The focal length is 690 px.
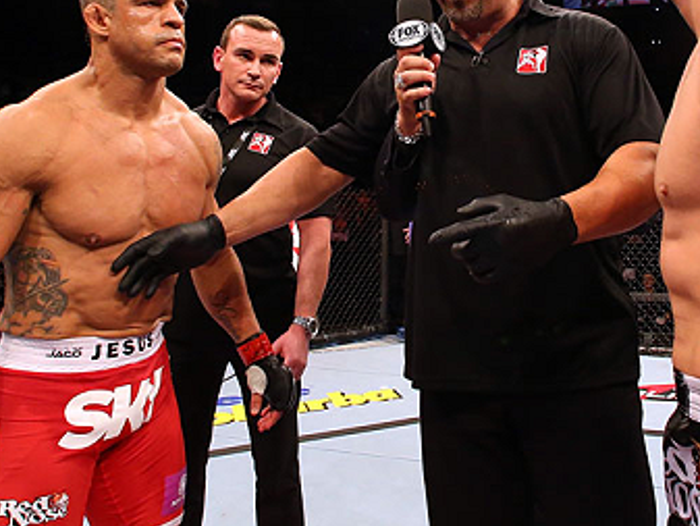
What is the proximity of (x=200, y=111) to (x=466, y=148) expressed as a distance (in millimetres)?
1451

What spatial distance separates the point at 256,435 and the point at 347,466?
1425 millimetres

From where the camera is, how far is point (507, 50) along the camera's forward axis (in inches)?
62.6

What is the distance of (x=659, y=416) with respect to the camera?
14.4 ft

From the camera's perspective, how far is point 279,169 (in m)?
1.92

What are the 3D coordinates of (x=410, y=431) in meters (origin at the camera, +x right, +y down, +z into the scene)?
(0.37, 1.01, 4.17)

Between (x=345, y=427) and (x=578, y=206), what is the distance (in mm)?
3165

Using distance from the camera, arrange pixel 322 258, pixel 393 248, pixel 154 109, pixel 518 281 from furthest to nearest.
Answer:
pixel 393 248, pixel 322 258, pixel 154 109, pixel 518 281

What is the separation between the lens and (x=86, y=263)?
5.32ft

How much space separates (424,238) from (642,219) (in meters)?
0.50

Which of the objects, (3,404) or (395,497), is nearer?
(3,404)

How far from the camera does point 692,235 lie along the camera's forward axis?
3.20 feet

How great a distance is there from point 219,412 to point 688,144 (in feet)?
13.2

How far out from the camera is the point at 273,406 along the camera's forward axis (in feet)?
6.50

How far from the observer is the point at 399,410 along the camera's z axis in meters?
4.61

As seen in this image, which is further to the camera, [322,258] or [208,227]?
[322,258]

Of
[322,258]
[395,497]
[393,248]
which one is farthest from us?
[393,248]

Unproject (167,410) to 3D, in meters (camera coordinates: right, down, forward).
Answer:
(-0.44, 0.36, 1.76)

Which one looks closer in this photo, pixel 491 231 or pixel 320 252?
pixel 491 231

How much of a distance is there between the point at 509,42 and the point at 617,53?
0.82ft

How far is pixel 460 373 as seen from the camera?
5.04 feet

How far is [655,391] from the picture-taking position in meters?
4.85

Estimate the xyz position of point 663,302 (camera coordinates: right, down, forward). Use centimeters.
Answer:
(315, 40, 670)
